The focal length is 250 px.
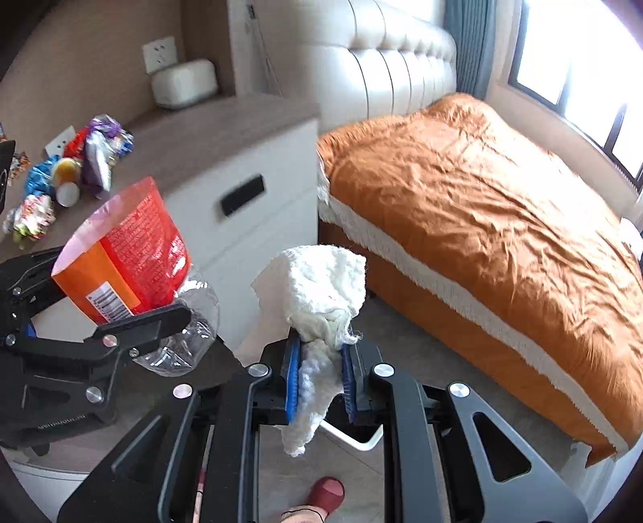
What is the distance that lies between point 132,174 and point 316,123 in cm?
28.8

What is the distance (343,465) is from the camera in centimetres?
62.9

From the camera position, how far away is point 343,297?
11.3cm

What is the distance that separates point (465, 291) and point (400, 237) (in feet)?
0.736

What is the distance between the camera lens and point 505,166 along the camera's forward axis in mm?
812

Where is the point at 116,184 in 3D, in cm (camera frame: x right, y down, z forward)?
(-24.8, -9.6, 21.1)

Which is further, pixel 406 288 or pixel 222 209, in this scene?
pixel 406 288

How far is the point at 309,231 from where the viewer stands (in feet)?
1.812

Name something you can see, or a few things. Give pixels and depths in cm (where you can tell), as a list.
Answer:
- white box (185, 82): 32.5 cm
- bed (482, 209): 61.4 cm
- desk (225, 124): 28.6 cm
- crushed clear plastic bottle (185, 334)
- red slipper (328, 493)

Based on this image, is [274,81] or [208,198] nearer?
[208,198]

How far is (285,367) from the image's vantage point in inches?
3.23

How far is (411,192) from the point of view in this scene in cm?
61.6

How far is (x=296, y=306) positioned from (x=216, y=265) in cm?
31.2

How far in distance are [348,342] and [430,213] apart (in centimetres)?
58.2

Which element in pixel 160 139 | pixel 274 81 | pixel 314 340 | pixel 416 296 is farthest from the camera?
pixel 416 296

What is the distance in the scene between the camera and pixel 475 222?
0.574m

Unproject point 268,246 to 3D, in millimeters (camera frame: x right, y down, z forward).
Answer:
(-99, -34, 459)

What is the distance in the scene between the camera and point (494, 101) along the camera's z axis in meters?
1.341
